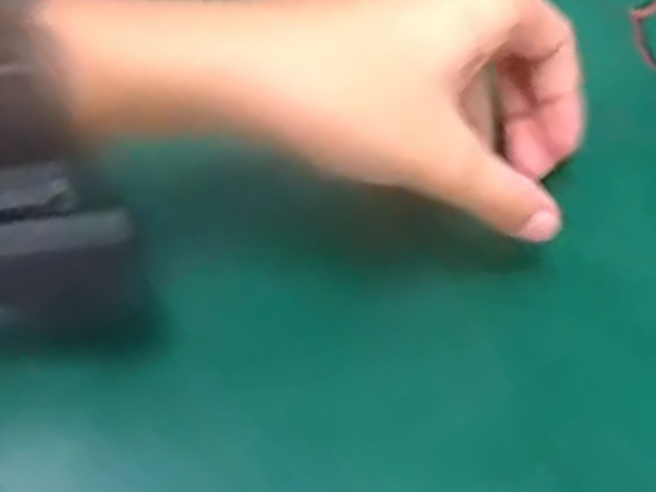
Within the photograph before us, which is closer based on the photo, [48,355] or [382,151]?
[382,151]

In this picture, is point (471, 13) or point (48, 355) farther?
point (48, 355)

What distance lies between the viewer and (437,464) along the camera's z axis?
0.321 meters

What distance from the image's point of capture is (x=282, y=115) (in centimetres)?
28.3

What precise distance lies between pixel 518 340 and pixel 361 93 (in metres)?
0.091

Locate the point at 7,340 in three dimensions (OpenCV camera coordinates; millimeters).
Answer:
(-102, 30, 345)

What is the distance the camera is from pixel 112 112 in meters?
0.275

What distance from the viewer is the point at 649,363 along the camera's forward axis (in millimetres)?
327

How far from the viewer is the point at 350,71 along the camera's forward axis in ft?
0.933

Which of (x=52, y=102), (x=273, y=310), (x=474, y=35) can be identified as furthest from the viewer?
(x=273, y=310)

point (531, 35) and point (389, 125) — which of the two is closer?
point (389, 125)

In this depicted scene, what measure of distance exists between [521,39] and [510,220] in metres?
0.053

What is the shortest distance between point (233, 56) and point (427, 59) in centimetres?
5.2

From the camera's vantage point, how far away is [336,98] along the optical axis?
0.933 ft

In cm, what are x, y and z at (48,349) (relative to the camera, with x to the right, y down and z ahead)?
(-8.9, 3.3, 34.4)

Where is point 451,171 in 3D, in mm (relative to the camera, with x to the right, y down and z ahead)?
(33, -20, 297)

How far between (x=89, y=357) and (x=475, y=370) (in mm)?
121

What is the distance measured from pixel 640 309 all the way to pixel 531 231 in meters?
0.045

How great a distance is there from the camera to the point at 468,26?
29.9 cm

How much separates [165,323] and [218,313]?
17mm

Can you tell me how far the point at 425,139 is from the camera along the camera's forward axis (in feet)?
0.957

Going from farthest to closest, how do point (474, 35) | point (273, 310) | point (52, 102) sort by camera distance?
point (273, 310)
point (474, 35)
point (52, 102)

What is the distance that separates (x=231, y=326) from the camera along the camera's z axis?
1.112 ft
